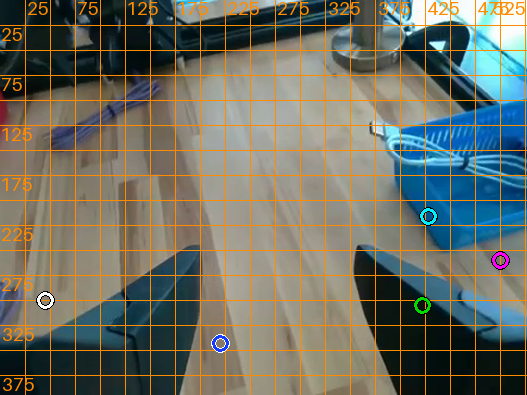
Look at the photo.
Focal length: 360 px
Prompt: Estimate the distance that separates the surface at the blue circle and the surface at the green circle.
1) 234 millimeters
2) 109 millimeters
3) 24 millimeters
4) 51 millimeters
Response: 1

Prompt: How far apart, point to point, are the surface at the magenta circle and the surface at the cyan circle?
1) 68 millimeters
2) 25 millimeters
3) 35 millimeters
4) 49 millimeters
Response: 1

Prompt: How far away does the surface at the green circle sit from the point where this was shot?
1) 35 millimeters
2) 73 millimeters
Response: 2

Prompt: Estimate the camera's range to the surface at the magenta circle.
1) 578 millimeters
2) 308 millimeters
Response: 2

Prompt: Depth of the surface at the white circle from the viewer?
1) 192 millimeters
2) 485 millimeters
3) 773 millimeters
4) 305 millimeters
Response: 4

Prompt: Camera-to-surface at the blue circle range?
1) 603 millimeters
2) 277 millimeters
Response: 2

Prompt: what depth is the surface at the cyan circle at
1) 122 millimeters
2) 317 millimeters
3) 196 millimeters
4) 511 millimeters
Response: 2

